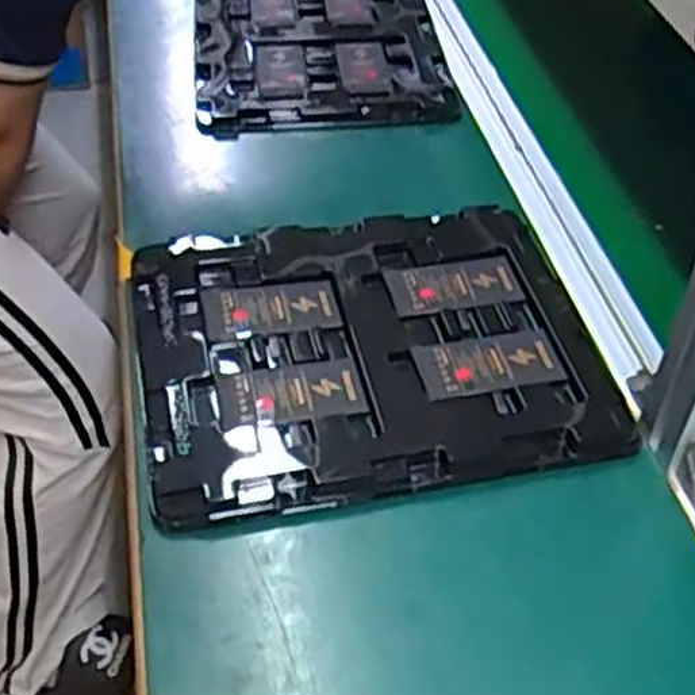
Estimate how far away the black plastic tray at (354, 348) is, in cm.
60.8
